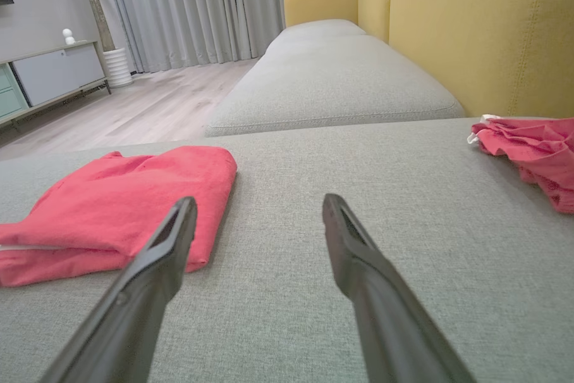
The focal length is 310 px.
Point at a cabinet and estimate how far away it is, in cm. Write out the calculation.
Position in the image: (52, 70)
Edge pixels: (51, 52), (66, 92)
Apparent size = √((66 - 51)² + (92 - 52)²) = 43 px
True size ≈ 31.5 cm
Depth = focal length × true size / apparent size = 310 × 31.5 / 43 = 227.1 cm
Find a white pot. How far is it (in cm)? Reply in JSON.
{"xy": [116, 67], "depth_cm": 317.8}
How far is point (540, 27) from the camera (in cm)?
45.2
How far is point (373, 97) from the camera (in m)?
0.62
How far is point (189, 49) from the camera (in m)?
3.77
